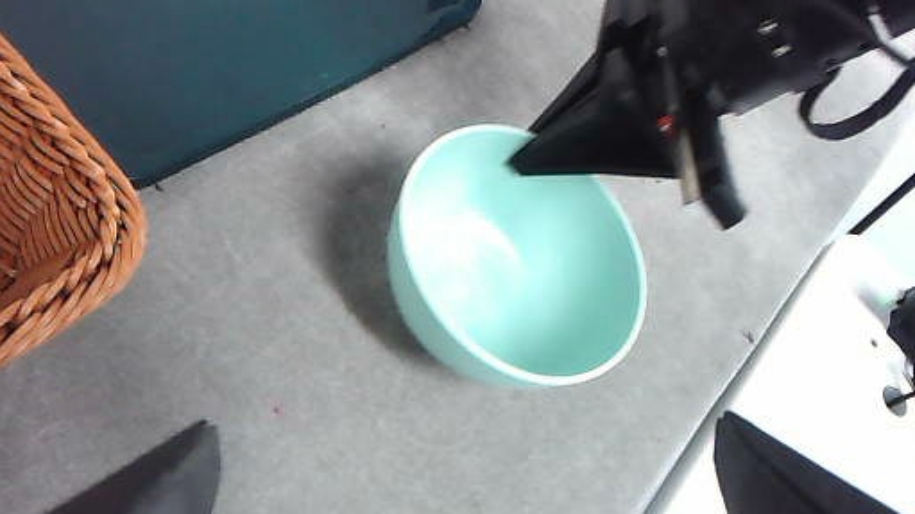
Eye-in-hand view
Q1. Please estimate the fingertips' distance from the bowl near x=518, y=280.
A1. Around 28.7 centimeters

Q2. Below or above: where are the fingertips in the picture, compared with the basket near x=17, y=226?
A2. Below

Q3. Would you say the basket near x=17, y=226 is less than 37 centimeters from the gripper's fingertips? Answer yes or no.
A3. Yes

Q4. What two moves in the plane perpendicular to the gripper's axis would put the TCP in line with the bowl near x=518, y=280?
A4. 2.3 centimeters right, then 9.0 centimeters down

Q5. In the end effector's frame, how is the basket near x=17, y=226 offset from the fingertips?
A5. 16.6 centimeters left, then 2.8 centimeters down, then 17.7 centimeters forward

